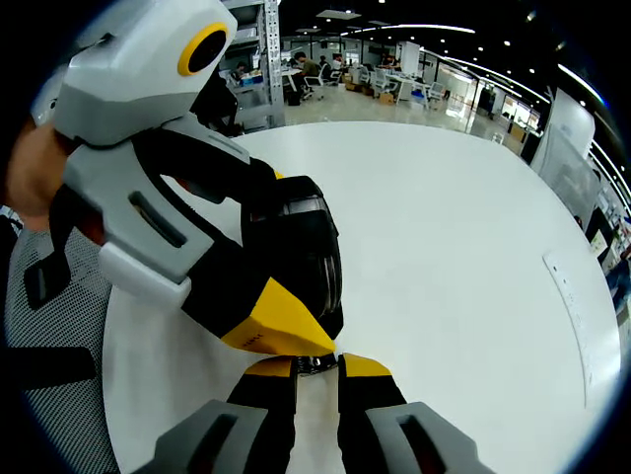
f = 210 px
Input: How far does the point at (472, 248) lie from the point of view of this shot, in millimeters?
Output: The camera is 183 mm from the point at (472, 248).
Input: Determine whether the point at (389, 333) is located at a distance greater than 60 mm from the camera.
Output: yes
Input: Give me the range from the camera to the point at (166, 242). Give it in millimeters.
Output: It's about 52 mm away.
Input: Figure out whether the point at (168, 313) or the point at (345, 101) is nearer the camera.
Output: Looks like the point at (168, 313).
Input: I'd like the distance from the camera to the point at (384, 207). Give it in millimeters.
Output: About 217 mm from the camera.
Input: Measure the point at (345, 101) to the point at (384, 207), straight line. Give it in millimeters.
Output: Looks like 4072 mm.
Input: What depth would a depth sensor at the camera report for the point at (385, 188), in millimeters?
Output: It's about 238 mm away.
